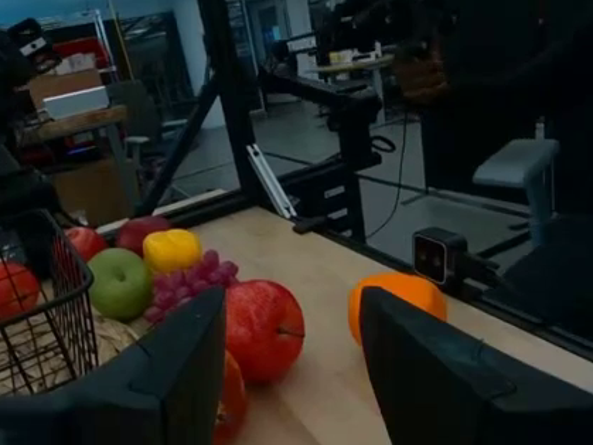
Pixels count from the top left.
<question>Where is the fruit near <263, 330> vertically relative to where my hand is pointing, in the wrist camera image, in inches? Return JSON. Use signs: + is up.</question>
<answer>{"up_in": -5.4}</answer>
<question>Do we move right or left to line up with the green apple? Return JSON.</question>
<answer>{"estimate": "left"}</answer>
<question>Does the yellow pepper lie on the left-hand or right-hand side of the gripper? Return JSON.</question>
<answer>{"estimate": "left"}</answer>
<question>How much farther forward along the approach axis is the yellow pepper than the fingertips, in inches? Return JSON.</question>
<answer>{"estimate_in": 16.0}</answer>
<question>I need to line up with the fruit near <263, 330>. How far sideways, in inches? Return JSON. Positive means right.</question>
<answer>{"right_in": -0.3}</answer>
